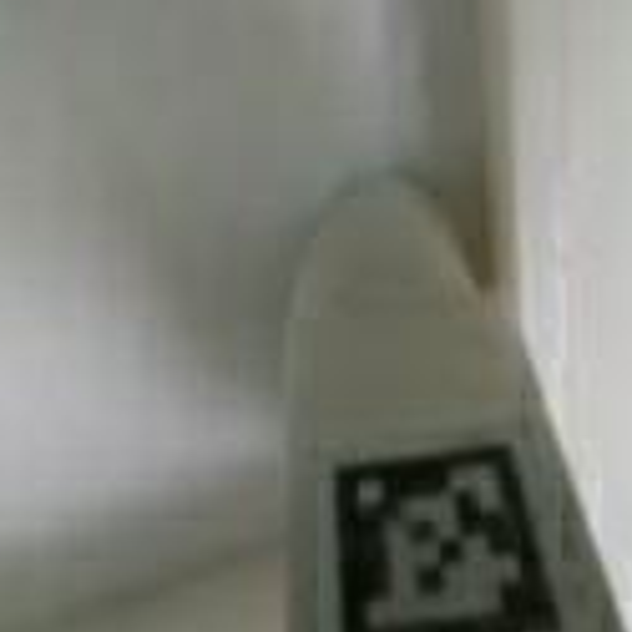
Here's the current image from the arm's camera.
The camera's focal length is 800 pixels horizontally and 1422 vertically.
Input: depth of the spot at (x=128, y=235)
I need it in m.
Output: about 0.131 m
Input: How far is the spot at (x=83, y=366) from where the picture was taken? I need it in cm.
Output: about 13.5 cm
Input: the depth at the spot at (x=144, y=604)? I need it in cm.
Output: about 14.4 cm
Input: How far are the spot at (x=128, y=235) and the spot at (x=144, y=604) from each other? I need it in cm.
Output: about 3.8 cm
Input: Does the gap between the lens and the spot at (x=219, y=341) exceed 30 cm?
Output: nope
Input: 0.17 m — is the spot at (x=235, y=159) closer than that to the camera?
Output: yep
